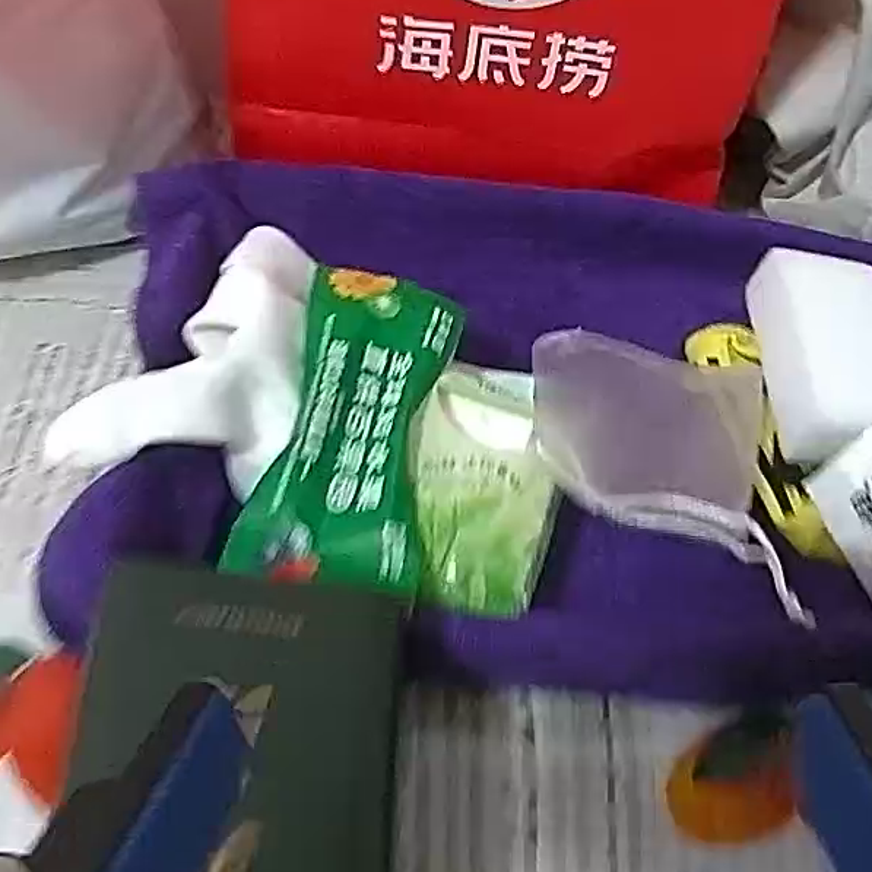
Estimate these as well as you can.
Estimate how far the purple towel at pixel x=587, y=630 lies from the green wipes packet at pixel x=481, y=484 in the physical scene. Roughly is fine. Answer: About 2 in apart.
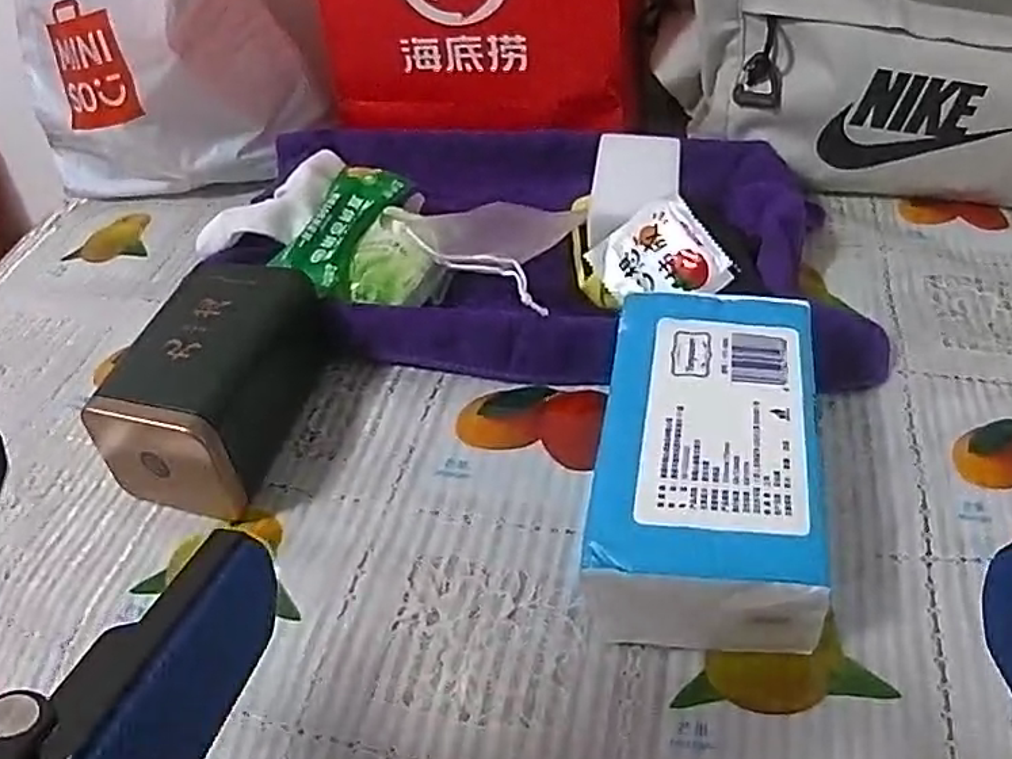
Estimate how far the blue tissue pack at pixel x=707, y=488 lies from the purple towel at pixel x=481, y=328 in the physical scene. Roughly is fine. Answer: About 7 in apart.
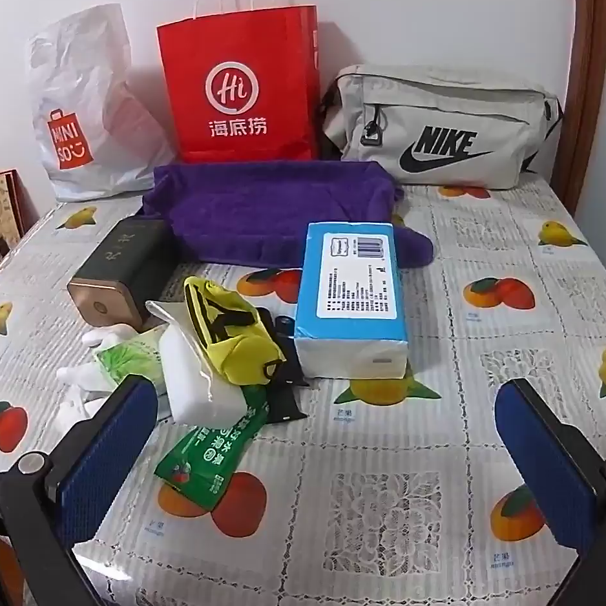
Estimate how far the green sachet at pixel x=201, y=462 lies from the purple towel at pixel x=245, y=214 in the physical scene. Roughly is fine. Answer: About 14 in apart.
